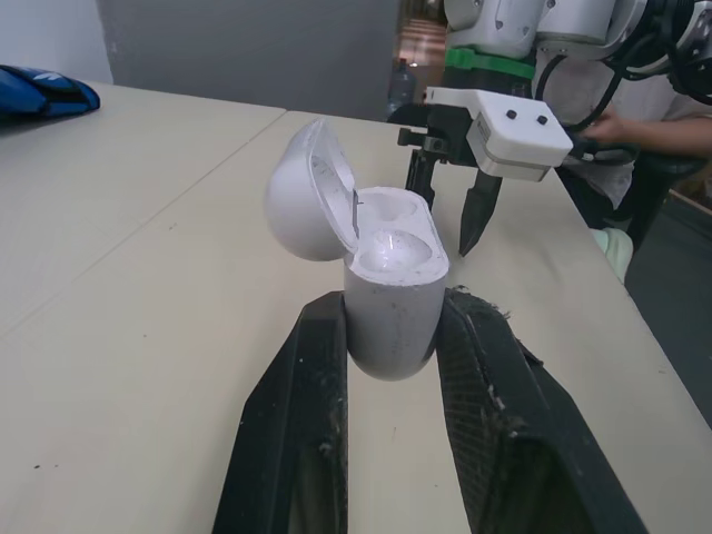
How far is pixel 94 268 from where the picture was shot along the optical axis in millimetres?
283

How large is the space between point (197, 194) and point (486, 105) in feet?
0.854

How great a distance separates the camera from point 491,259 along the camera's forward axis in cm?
32.9

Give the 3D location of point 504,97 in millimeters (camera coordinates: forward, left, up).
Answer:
(241, -84, 94)

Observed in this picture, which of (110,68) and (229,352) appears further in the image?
(110,68)

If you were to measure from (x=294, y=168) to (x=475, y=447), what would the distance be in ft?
0.185

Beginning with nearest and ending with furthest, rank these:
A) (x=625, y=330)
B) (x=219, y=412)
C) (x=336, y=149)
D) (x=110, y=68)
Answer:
(x=336, y=149) < (x=219, y=412) < (x=625, y=330) < (x=110, y=68)

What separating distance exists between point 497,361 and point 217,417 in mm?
163

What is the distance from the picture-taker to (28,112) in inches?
19.69

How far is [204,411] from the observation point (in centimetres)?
19.8

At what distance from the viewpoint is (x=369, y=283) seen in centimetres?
7.8

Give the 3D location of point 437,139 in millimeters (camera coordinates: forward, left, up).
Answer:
(283, -54, 82)

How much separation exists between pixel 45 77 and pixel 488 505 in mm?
653

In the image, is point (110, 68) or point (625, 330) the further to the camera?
point (110, 68)

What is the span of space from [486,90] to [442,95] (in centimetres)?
2.7

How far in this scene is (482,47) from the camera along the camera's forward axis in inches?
10.27

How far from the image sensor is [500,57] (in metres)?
0.262

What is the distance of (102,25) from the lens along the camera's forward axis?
76.0 cm

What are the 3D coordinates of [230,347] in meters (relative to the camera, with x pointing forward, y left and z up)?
(0.231, 0.066, -0.044)

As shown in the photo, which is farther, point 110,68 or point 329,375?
point 110,68

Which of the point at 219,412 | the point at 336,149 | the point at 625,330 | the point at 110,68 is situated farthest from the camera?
the point at 110,68

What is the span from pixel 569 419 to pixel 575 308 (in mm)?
259

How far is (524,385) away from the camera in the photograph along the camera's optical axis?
6.4cm
